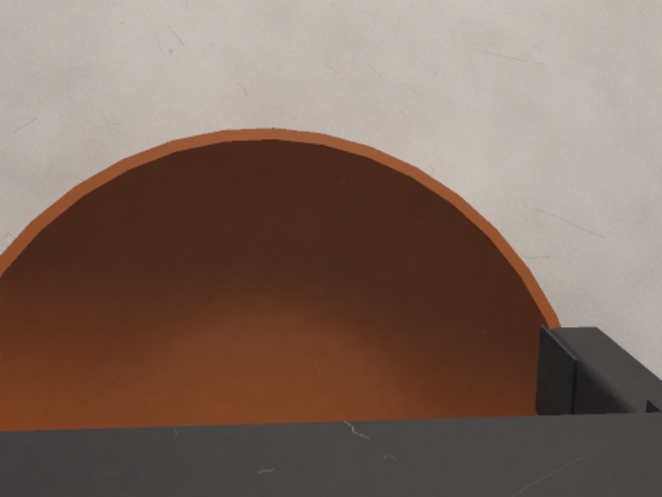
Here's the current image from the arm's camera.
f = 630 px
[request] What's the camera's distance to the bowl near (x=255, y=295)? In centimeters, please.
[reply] 16.6
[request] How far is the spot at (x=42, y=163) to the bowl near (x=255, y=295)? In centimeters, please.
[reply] 7.0
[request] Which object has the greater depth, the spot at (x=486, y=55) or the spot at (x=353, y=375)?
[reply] spot at (x=486, y=55)
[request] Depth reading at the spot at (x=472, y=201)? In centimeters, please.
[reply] 18.8
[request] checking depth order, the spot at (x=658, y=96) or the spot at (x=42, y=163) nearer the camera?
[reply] spot at (x=42, y=163)
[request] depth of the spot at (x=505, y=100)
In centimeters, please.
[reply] 20.0
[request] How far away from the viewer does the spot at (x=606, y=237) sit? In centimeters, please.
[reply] 19.1
